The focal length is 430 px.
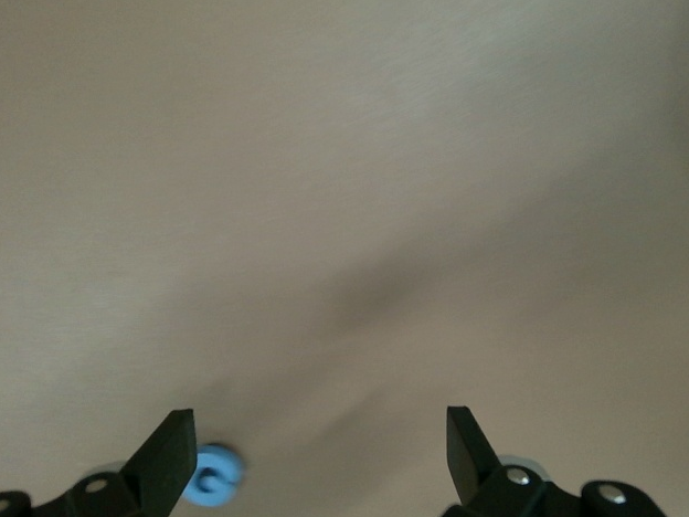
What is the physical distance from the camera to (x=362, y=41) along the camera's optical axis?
8.39 inches

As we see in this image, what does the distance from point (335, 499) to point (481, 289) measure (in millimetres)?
146

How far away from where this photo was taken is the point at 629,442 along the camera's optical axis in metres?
0.240

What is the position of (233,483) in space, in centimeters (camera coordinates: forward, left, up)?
(23.9, 6.2, -12.7)

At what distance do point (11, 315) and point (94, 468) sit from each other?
96 mm

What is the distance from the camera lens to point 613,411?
0.781 ft

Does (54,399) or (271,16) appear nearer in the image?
(271,16)

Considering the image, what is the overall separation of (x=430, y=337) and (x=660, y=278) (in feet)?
0.427

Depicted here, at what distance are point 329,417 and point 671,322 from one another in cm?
19.7

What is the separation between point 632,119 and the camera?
0.718 ft

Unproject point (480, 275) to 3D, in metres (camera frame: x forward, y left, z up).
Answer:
(0.228, -0.073, -0.009)

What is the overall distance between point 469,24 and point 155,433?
225mm

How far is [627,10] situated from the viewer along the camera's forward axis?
0.213m

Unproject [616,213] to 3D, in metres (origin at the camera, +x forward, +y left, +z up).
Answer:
(0.225, -0.145, 0.024)

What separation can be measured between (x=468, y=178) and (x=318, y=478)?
0.610ft

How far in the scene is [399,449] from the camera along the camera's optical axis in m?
0.239

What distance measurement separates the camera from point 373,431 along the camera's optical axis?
238 millimetres

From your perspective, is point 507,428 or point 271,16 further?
point 507,428

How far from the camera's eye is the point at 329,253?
0.226 m

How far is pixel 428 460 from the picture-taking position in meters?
0.240
